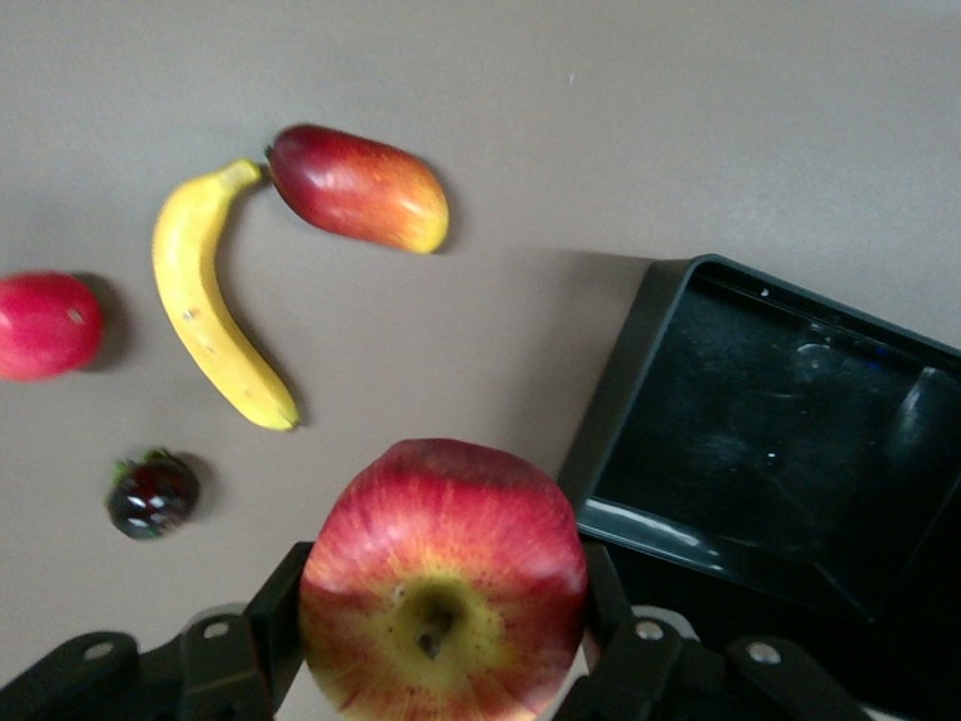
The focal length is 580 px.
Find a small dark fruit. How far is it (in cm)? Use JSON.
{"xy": [150, 493], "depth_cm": 41.8}
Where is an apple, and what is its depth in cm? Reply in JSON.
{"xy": [445, 579], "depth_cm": 11.6}
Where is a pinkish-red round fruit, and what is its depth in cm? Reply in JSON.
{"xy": [44, 323], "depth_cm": 37.2}
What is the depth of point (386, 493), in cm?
12.1
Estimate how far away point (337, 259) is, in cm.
42.0
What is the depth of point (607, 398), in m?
0.402
